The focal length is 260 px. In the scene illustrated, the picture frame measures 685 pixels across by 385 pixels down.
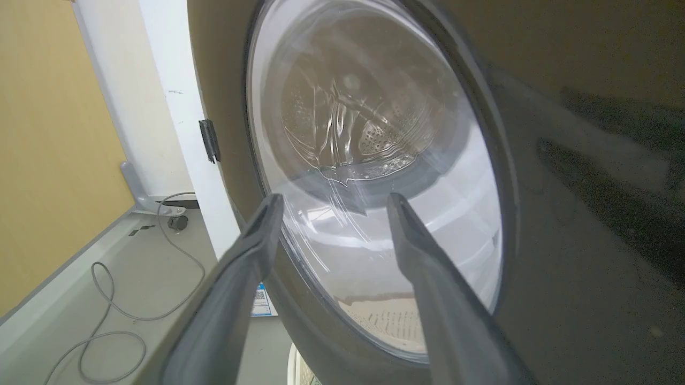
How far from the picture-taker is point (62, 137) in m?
0.714

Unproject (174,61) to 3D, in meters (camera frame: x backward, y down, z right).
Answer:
(-0.348, -0.169, -0.223)

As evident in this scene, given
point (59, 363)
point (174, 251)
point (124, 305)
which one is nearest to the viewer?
point (59, 363)

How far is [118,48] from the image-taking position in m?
0.793

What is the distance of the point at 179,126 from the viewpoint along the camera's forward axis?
39.3 centimetres

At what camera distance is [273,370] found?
1.755ft

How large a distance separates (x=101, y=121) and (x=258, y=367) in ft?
2.992

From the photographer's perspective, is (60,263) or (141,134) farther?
(141,134)

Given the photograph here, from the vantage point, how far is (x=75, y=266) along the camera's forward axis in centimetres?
76.6

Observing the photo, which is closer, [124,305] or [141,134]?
[124,305]

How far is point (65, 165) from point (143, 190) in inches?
11.84

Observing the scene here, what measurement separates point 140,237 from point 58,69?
23.00 inches

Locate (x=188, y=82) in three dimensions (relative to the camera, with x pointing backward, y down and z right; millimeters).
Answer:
(-361, -144, -212)

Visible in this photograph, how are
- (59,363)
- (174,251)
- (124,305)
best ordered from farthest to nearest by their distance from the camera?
(174,251) > (124,305) > (59,363)

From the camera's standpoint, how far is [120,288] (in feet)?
2.430

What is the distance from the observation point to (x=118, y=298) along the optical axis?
70.8cm

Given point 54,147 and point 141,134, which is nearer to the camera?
point 54,147

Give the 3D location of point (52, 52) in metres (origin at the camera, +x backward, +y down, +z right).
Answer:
(-0.669, -0.367, -0.791)

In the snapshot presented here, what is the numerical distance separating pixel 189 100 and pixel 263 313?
48.9 centimetres

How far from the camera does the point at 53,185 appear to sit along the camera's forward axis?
693 mm

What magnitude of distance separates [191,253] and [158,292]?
159mm

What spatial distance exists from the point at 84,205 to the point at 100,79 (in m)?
0.416

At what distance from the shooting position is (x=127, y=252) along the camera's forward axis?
0.874 metres
